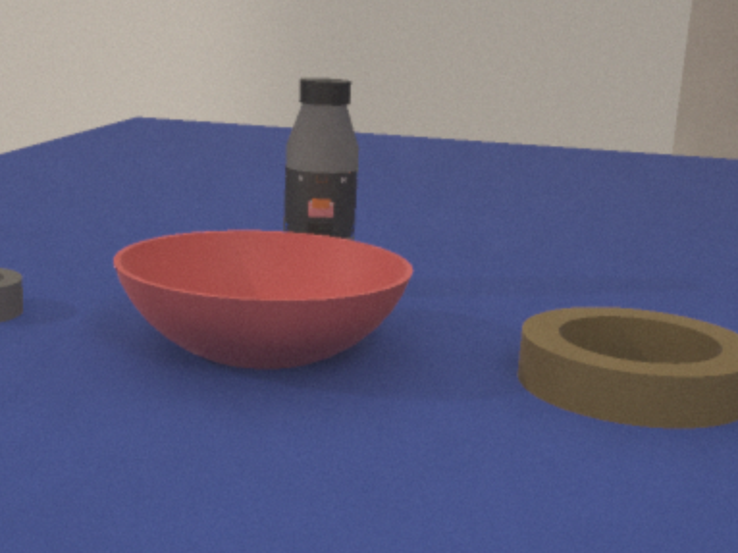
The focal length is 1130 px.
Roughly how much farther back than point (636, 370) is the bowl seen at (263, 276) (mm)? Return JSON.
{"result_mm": 132}
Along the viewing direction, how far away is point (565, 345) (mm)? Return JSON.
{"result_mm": 523}
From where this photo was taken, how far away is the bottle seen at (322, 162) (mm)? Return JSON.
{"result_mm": 654}
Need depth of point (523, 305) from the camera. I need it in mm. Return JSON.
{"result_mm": 683}
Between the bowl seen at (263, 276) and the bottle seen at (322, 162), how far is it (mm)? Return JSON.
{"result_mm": 79}
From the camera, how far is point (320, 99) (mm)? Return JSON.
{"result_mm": 652}
